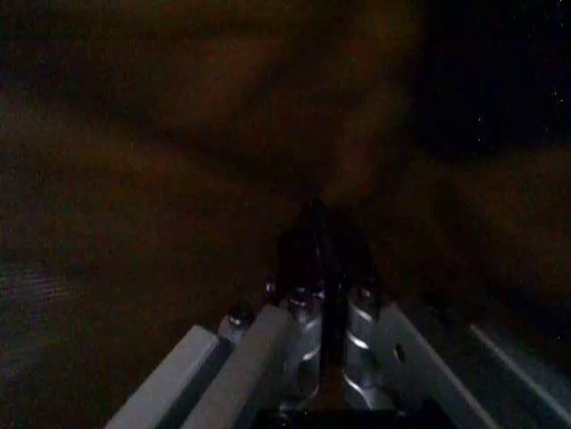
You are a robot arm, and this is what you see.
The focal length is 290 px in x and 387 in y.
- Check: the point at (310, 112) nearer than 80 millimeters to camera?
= no
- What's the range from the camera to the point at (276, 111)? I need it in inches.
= 5.9
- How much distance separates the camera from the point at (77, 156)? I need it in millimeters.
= 130
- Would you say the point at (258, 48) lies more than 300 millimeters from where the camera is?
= no
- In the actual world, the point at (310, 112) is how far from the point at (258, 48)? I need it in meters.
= 0.036
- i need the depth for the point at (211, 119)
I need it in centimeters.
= 14.4
